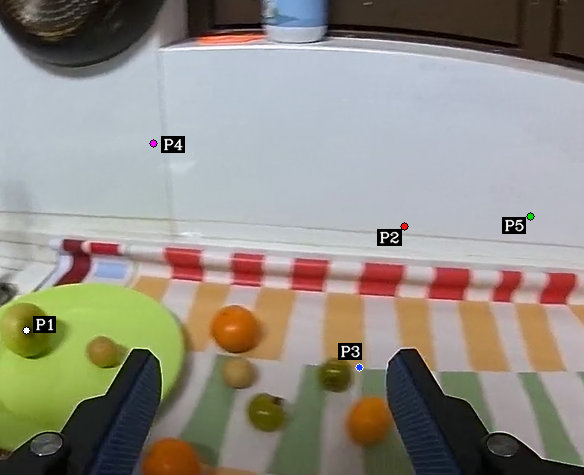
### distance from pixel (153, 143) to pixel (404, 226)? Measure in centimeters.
Around 27 cm

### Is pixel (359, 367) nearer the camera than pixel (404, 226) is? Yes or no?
Yes

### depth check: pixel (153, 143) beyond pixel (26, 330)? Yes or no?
Yes

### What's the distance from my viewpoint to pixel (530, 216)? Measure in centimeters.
Around 43 cm

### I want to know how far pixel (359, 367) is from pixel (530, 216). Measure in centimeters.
Around 24 cm

